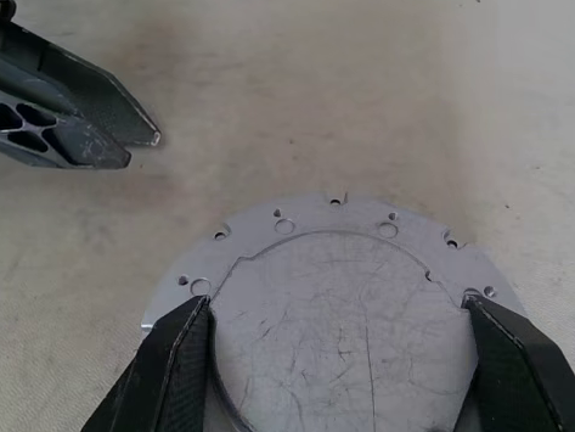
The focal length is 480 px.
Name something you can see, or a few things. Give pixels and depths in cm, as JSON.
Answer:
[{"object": "lid", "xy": [333, 352], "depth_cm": 9.4}]

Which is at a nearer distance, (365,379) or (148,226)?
(365,379)

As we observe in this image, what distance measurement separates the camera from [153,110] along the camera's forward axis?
0.209 m

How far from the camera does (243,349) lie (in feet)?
0.311

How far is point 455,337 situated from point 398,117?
131mm

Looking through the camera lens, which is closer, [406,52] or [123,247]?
[123,247]

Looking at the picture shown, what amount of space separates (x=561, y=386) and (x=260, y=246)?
66mm

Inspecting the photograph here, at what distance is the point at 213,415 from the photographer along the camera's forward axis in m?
0.093

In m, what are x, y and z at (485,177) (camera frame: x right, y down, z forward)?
(0.077, -0.015, 0.186)

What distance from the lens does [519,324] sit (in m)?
0.088

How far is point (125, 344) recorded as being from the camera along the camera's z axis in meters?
0.145

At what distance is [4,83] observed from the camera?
0.454 ft

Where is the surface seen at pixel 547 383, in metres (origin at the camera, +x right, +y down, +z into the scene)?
(0.040, 0.026, 0.072)

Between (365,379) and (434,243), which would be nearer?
(365,379)

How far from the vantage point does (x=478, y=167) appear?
19.0 cm

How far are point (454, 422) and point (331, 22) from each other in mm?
215

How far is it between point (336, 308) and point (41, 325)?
0.102m

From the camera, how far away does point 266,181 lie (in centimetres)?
18.7
